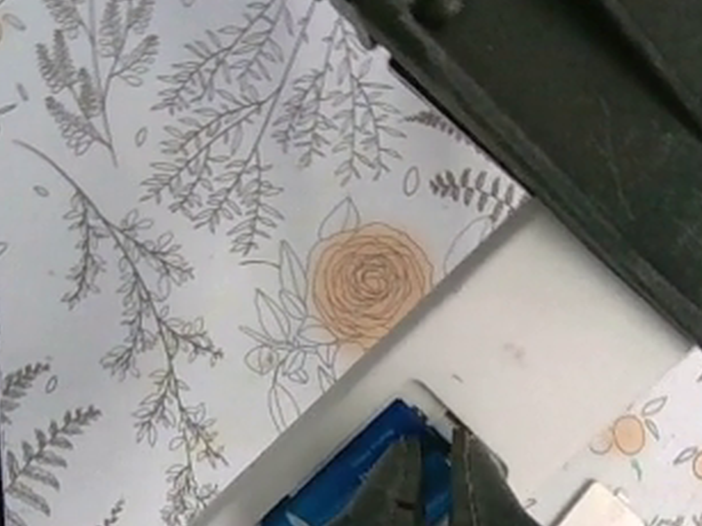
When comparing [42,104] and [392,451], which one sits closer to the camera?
[392,451]

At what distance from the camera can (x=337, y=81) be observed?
0.963 ft

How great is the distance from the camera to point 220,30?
0.959 ft

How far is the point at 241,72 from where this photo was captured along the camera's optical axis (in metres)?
0.291

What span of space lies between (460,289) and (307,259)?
0.147 metres

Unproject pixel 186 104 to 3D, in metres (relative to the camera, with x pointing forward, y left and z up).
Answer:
(0.289, 0.050, 0.048)

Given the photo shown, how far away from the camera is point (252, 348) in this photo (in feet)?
0.926

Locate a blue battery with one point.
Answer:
[316,513]

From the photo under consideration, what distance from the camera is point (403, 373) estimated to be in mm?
145

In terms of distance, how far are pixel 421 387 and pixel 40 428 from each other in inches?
6.64

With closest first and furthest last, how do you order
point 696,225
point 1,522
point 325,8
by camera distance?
point 696,225
point 1,522
point 325,8

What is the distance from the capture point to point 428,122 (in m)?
0.294

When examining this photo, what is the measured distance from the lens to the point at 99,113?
0.287 metres

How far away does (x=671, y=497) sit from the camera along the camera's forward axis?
0.288m

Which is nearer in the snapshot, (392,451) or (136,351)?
(392,451)

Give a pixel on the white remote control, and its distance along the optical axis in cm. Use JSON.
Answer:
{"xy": [559, 323], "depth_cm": 14.2}

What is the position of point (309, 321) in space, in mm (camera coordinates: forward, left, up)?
(285, 12, -19)

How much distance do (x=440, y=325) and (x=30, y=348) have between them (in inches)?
6.83

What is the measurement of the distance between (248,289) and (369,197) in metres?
0.048
